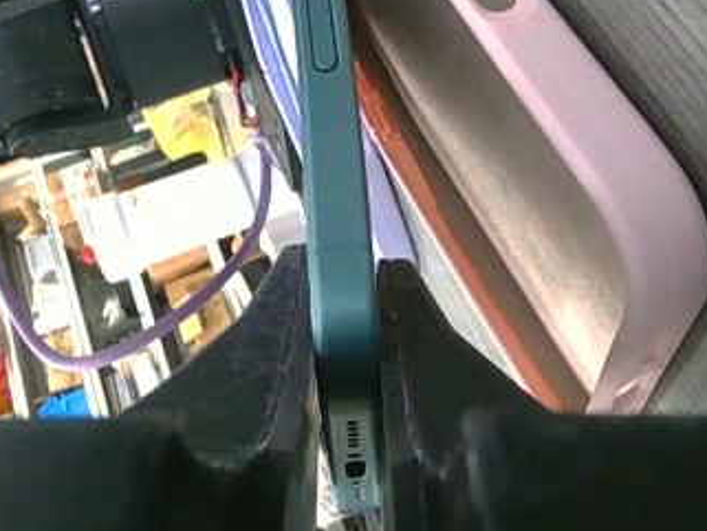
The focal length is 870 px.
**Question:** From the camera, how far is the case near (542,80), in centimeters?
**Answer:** 10.2 centimeters

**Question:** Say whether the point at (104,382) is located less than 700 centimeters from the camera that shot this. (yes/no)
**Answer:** yes

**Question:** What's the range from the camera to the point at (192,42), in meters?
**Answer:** 0.423 meters

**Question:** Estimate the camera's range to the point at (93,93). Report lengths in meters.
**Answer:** 0.406 meters

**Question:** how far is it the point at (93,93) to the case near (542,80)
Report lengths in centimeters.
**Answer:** 34.3 centimeters

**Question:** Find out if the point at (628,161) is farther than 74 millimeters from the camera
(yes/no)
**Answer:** yes

